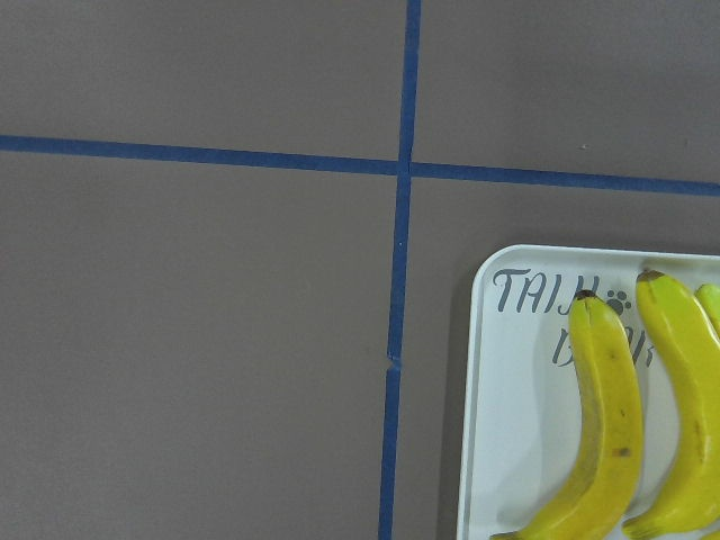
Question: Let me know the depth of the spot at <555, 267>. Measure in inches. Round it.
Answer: 15 inches from the camera.

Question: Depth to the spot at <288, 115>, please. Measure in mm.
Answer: Close to 353 millimetres.

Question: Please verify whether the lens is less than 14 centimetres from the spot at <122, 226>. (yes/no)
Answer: No.

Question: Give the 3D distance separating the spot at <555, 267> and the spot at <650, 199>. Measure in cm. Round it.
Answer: Straight line: 9 centimetres.

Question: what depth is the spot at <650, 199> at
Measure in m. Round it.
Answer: Somewhere near 0.38 metres.

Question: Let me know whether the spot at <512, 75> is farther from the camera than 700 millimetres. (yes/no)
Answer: No.

